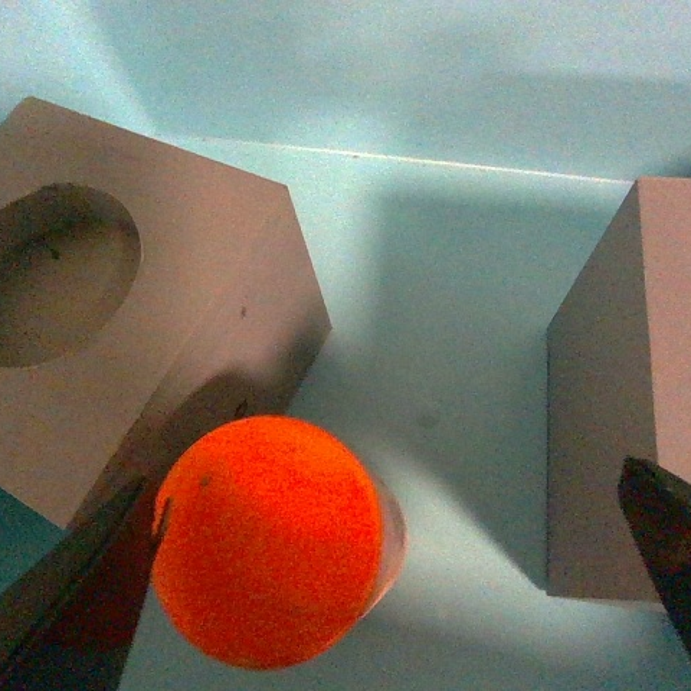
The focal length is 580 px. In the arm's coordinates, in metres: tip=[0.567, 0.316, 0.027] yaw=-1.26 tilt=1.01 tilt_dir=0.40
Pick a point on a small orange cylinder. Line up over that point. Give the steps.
Small orange cylinder: pixel (272, 536)
Spot straight below the gripper: (367, 497)
Error right in the image: about -0.018 m
Error up in the image: about -0.007 m
Image right, in the arm's axes = (cos(yaw), sin(yaw)) = (cos(-1.26), sin(-1.26)) = (0.306, -0.952)
Image up, in the arm's axes = (-sin(yaw), cos(yaw)) = (0.952, 0.306)
Move = error right * image right + error up * image up = -0.018 * (0.306, -0.952) + (-0.007) * (0.952, 0.306) = (-0.012, 0.015) m
New position = tip + move = (0.567, 0.316) + (-0.012, 0.015) = (0.555, 0.331) m
Distance to move = sqrt((-0.012)^2 + 0.015^2) = 0.019 m
Already lined up (within 0.02 m)? 0.019 < 0.02, so yes
